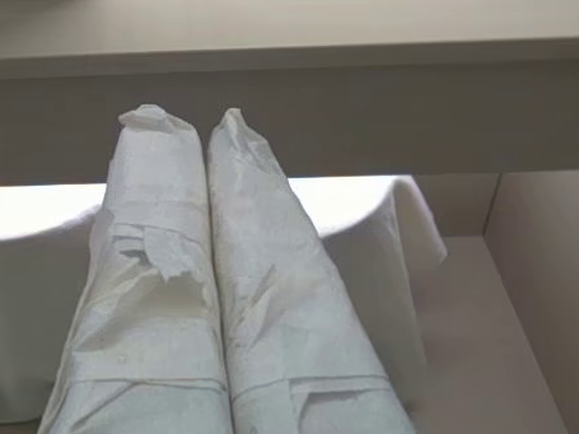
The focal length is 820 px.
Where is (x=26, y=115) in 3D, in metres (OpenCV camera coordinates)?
(-0.159, -0.062, 0.480)

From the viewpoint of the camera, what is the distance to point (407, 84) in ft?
1.646

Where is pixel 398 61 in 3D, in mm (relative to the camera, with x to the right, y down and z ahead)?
(59, -89, 491)

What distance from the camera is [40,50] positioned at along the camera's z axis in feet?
1.507

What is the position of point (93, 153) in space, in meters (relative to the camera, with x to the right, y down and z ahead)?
(-0.123, -0.040, 0.506)

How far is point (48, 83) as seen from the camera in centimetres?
46.7

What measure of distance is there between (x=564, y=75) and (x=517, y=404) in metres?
0.496

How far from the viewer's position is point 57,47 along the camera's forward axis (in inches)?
18.21

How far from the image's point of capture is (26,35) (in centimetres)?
47.0

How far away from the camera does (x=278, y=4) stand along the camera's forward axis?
51.0cm

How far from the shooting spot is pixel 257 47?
1.548 ft

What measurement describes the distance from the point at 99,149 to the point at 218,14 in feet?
0.358

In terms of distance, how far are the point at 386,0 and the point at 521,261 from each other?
54.5cm

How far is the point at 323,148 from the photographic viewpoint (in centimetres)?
52.4

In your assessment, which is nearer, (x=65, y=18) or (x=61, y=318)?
(x=65, y=18)

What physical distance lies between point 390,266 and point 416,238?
7.9cm

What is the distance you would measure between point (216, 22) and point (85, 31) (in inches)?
3.06

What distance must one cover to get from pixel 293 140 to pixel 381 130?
53mm

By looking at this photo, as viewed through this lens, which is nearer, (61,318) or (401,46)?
(401,46)

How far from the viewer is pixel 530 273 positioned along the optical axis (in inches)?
38.44

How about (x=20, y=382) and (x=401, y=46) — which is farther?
(x=20, y=382)
